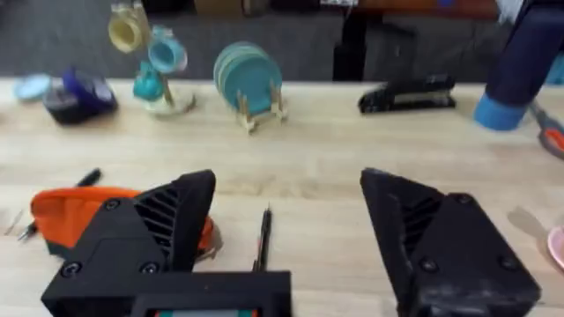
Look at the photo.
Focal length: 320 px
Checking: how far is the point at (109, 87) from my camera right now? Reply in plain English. The camera is 0.694 metres from the point at (109, 87).
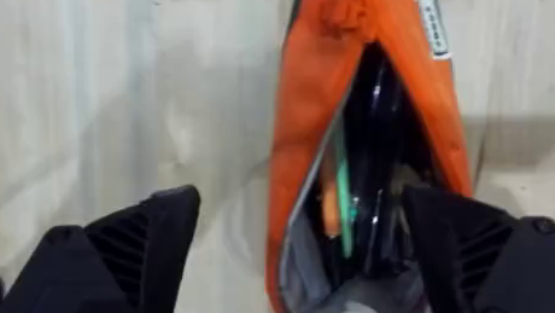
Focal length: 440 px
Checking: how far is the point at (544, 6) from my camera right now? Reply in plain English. The camera is 0.249 metres from the point at (544, 6).
